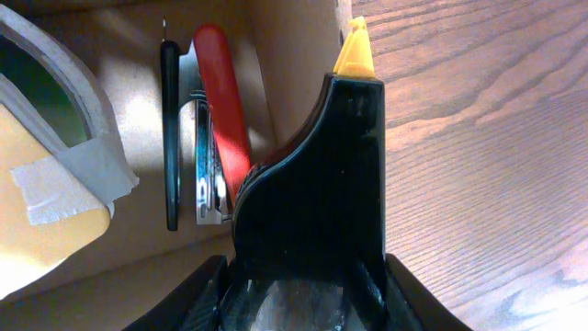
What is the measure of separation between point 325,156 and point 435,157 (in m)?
0.180

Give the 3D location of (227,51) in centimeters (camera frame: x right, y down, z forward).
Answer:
(-3.2, -5.3, 13.9)

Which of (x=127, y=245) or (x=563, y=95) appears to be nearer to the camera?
(x=127, y=245)

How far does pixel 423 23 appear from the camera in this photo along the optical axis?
19.1 centimetres

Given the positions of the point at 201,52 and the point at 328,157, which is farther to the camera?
the point at 201,52

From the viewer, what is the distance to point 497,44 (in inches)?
8.37

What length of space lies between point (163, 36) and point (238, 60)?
38 millimetres

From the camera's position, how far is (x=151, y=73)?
0.497 feet

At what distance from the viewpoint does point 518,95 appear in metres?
0.230

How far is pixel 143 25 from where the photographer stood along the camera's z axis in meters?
0.146

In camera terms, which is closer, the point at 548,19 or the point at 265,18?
the point at 265,18

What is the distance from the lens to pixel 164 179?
0.535 feet

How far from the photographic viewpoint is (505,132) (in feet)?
0.771

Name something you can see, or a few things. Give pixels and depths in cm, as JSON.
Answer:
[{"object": "red-handled metal implement", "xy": [220, 101], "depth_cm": 14.0}, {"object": "thin black stick", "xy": [171, 138], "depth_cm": 15.6}]

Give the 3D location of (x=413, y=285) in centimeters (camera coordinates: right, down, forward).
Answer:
(2.6, 2.6, 6.4)

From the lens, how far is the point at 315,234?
0.231ft

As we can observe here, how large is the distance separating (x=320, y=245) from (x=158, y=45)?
0.442ft

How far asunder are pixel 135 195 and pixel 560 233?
372 mm
